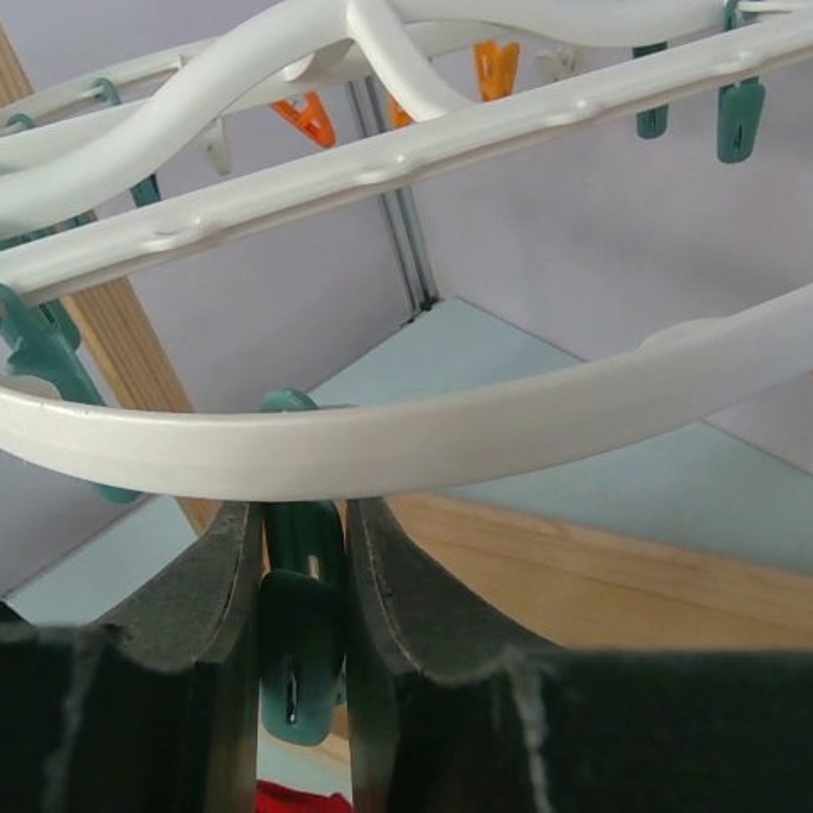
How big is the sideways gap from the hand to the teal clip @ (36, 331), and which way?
Around 3in to the left.
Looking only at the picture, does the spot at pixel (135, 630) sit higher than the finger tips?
No.
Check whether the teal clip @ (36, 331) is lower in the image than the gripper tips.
No.
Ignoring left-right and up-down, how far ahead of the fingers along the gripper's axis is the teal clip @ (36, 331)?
Looks like 2in.
